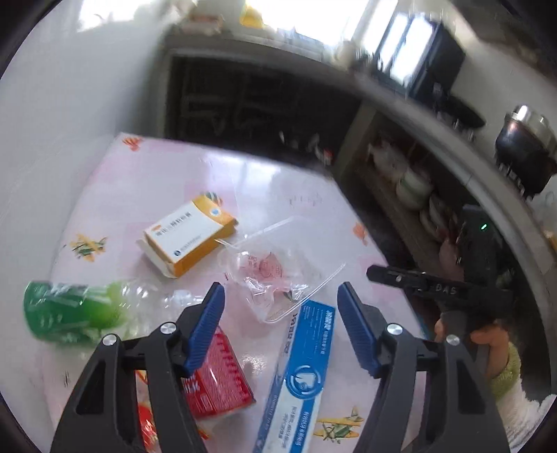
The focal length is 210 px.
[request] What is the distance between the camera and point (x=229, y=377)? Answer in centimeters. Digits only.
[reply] 13.7
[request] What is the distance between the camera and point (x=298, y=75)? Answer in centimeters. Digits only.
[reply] 88.6
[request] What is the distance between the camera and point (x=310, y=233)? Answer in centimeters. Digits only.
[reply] 36.6
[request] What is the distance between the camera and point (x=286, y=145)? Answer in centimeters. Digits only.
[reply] 112.6
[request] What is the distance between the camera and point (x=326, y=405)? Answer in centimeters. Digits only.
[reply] 18.5
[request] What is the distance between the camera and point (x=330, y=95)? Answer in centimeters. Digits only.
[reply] 112.7
